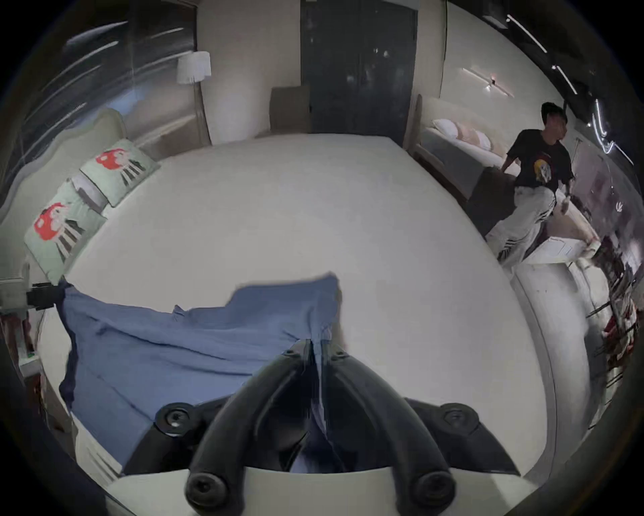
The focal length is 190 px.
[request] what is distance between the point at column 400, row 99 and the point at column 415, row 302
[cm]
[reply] 280.4 cm
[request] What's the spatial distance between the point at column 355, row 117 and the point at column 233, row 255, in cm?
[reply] 260.9 cm
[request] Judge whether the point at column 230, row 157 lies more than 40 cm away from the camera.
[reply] yep
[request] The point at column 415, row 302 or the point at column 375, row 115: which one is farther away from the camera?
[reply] the point at column 375, row 115
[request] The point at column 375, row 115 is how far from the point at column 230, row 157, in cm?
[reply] 224.4 cm
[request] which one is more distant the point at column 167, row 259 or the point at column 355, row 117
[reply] the point at column 355, row 117
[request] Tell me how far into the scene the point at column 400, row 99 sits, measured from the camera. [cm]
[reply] 180.1 cm
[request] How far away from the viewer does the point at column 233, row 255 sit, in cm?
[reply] 33.5 cm
